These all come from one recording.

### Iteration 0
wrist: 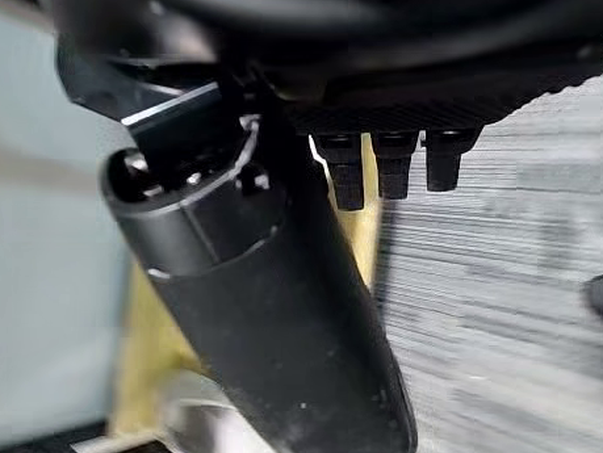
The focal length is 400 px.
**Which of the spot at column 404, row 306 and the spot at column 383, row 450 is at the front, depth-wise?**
It looks like the spot at column 383, row 450 is nearer.

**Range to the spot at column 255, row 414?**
It's roughly 3.6 inches from the lens.


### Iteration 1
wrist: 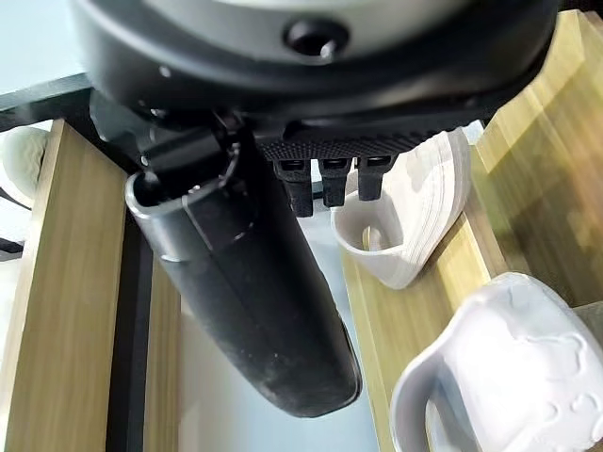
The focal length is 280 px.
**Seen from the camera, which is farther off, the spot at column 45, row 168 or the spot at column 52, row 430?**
The spot at column 45, row 168 is further.

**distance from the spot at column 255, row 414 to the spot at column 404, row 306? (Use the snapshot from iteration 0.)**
It comes to 26.0 inches.

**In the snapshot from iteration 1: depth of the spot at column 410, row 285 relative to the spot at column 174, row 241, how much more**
About 9.9 inches further away.


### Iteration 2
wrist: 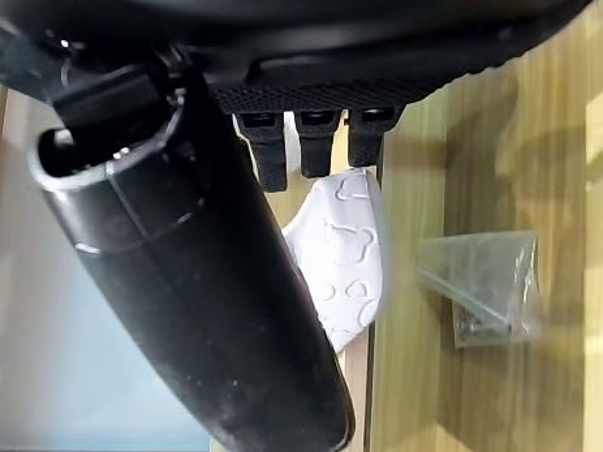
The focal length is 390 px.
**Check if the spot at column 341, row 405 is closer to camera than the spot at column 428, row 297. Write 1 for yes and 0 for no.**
1

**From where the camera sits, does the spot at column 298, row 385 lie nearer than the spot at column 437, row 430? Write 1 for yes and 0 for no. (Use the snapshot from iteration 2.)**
1

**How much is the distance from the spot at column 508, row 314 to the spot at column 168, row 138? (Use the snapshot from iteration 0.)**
About 25.3 inches apart.

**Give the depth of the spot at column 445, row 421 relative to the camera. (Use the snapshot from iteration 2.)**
Approximately 18.3 inches.

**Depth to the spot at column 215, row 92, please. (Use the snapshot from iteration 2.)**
Roughly 2.5 inches.

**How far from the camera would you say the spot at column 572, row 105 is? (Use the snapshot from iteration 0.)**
The depth is 21.7 inches.

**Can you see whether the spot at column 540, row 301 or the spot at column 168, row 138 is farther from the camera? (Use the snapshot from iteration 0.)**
Looks like the spot at column 540, row 301.

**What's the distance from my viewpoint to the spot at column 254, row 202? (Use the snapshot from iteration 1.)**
Looks like 2.4 inches.

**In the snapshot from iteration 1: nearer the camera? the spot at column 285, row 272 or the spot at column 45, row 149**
The closer one is the spot at column 285, row 272.

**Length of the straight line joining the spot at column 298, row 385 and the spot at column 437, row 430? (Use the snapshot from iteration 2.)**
My estimate is 18.7 inches.

